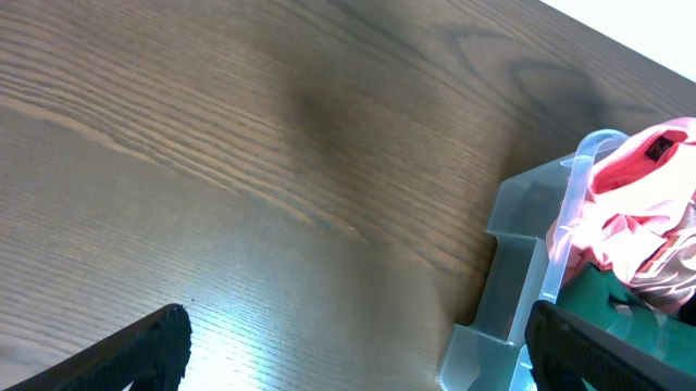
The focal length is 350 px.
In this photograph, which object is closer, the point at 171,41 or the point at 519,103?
the point at 171,41

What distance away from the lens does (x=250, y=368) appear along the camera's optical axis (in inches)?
13.09

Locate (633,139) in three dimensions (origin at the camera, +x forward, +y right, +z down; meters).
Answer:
(0.256, 0.208, -0.042)

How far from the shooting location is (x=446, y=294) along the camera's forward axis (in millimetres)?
375

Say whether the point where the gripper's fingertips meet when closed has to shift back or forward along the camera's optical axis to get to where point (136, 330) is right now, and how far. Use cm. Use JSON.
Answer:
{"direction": "back", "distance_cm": 1.7}

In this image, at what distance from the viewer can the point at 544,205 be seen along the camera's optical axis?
0.307 metres

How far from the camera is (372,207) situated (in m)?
0.368

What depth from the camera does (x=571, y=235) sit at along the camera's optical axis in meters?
0.256

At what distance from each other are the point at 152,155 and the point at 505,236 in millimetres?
356

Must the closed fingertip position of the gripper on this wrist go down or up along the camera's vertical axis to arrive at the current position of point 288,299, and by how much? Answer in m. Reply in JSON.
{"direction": "down", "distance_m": 0.067}

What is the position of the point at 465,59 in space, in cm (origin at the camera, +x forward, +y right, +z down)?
(40.3, 13.3, -15.8)

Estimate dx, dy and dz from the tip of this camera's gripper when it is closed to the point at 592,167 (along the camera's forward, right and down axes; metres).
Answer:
(0.171, 0.185, -0.056)

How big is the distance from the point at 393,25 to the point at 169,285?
35.3 cm

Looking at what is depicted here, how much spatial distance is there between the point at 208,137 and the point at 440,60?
0.265 m

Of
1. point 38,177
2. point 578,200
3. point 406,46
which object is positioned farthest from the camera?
point 406,46

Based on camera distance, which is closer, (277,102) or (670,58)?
(277,102)

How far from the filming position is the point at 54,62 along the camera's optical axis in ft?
1.054

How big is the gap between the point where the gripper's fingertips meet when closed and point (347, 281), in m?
0.267

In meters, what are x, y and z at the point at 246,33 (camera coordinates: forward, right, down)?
(0.358, -0.105, -0.167)

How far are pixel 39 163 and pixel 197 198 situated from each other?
138 mm

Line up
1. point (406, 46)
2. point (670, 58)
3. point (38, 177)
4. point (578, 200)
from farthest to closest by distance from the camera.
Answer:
point (670, 58)
point (406, 46)
point (38, 177)
point (578, 200)

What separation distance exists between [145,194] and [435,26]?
1.160ft

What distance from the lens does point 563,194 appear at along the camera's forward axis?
0.900 ft

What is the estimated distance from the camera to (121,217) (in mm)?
321

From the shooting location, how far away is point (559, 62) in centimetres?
42.7

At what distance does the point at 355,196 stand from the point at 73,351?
11.38 inches

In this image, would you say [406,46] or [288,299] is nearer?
[288,299]
